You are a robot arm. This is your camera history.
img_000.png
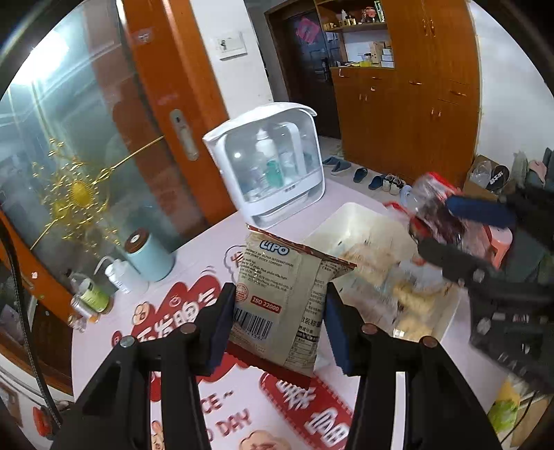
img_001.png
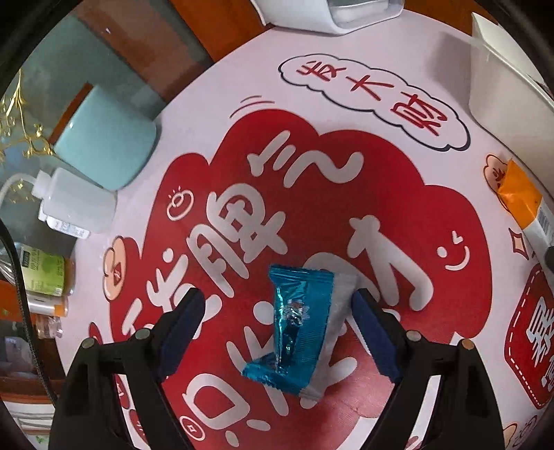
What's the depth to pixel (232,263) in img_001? 14.9 centimeters from the camera.
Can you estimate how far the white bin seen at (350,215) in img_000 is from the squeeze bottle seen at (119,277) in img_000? Estimated: 62.7 centimeters.
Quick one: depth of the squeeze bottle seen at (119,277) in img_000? I'd estimate 46.9 centimeters.
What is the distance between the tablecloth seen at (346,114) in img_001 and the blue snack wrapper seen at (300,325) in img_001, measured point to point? It comes to 16.4 centimeters.
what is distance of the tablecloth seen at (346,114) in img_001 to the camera Roughly 15.3 centimeters from the viewpoint.
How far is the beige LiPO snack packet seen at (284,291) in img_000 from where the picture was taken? Roughly 10.9 centimeters from the viewpoint.
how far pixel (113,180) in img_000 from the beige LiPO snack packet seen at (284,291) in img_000 They're about 60.6 centimeters apart.
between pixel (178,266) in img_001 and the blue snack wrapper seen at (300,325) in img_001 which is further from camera Pixel (178,266) in img_001 is farther.
